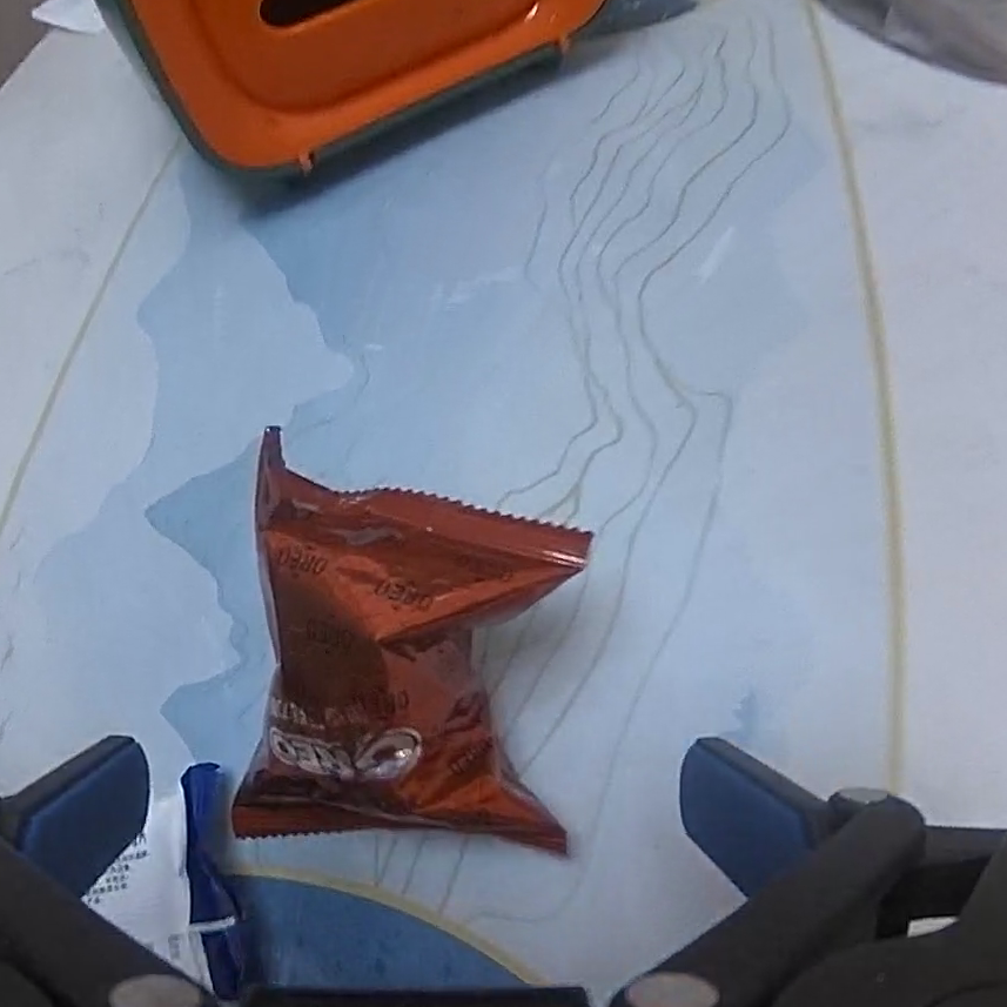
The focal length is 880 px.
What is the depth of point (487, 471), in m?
0.26
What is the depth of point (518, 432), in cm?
25.9
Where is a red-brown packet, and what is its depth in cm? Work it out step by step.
Pixel: (380, 583)
Edges: (400, 827), (425, 494)
Span in the image = sqrt((425 - 400)^2 + (827 - 494)^2) = 334 px
Actual span: about 7.3 cm
Distance = focal length * actual span / span in the image = 880 * 7.3 / 334 = 19.2 cm
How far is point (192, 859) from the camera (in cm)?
20.9
